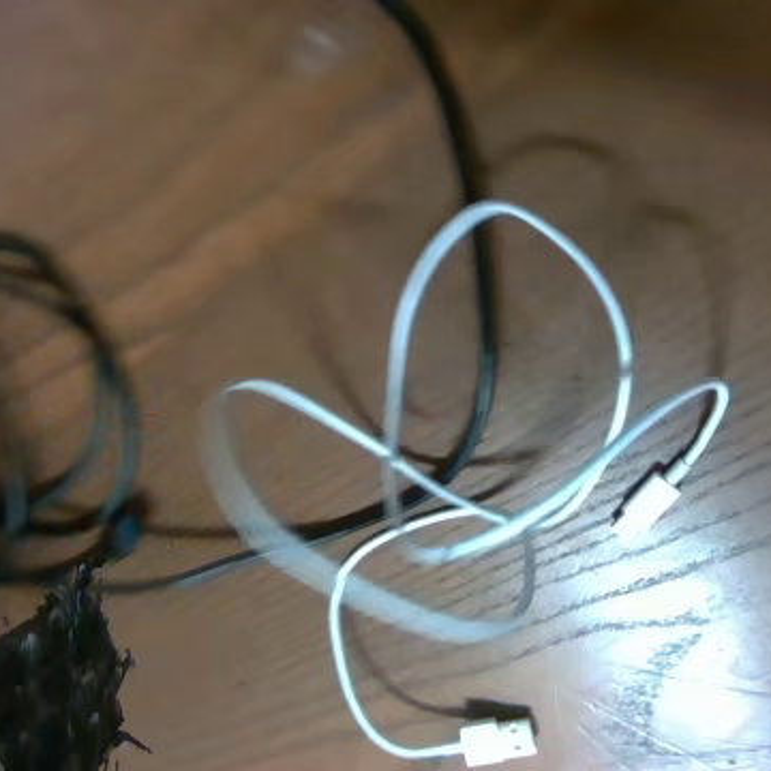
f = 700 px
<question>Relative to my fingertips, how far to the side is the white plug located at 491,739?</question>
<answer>right by 20 mm</answer>
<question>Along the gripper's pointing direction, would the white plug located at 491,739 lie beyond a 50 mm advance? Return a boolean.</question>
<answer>true</answer>
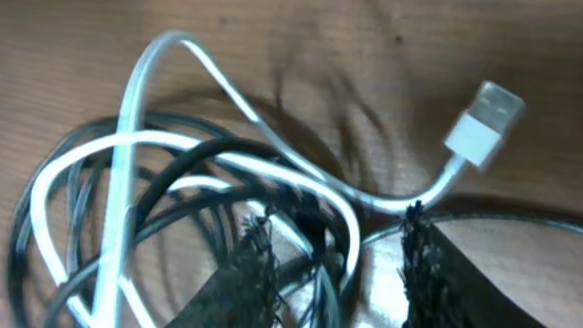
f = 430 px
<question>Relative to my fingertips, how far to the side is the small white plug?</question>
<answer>right by 57 mm</answer>
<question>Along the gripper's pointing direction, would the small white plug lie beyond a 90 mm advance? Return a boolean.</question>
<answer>false</answer>
